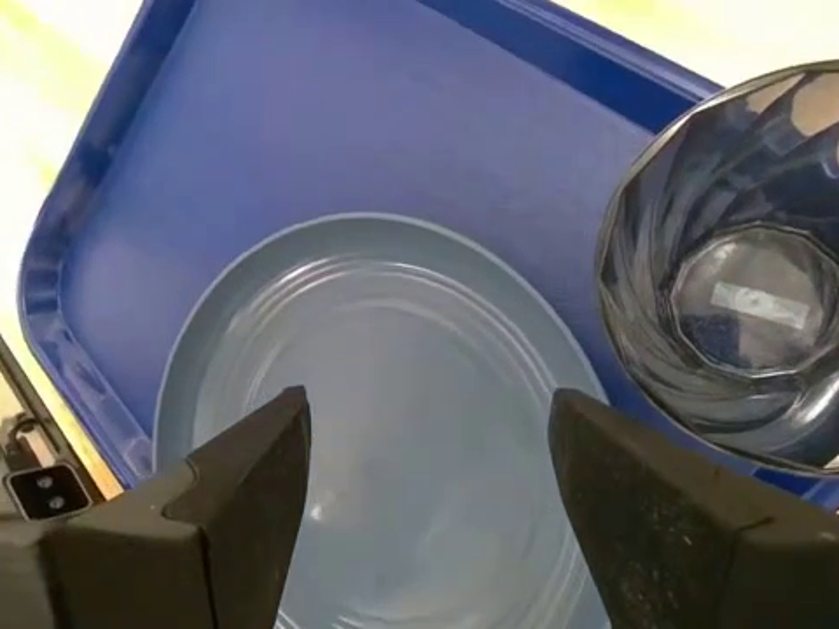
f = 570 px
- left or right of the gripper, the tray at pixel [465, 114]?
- Right, judging by the image.
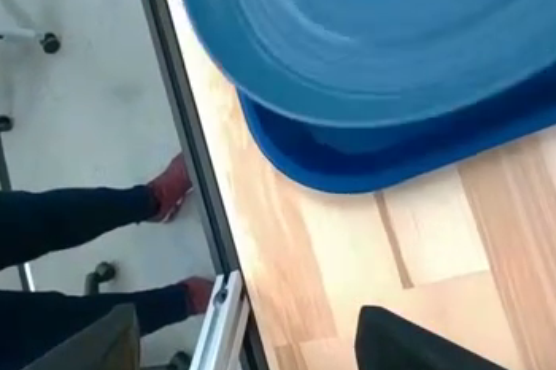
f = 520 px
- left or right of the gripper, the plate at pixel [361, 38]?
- Right, judging by the image.
